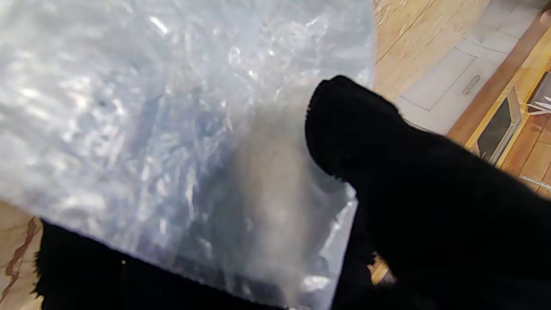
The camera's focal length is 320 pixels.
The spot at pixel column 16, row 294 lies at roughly 16.6 cm from the camera.
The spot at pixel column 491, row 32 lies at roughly 85.4 cm from the camera.
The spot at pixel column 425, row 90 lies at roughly 70.7 cm from the camera.
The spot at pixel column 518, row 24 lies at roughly 87.2 cm from the camera.
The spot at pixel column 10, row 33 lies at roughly 9.6 cm from the camera.
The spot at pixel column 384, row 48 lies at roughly 39.8 cm from the camera.
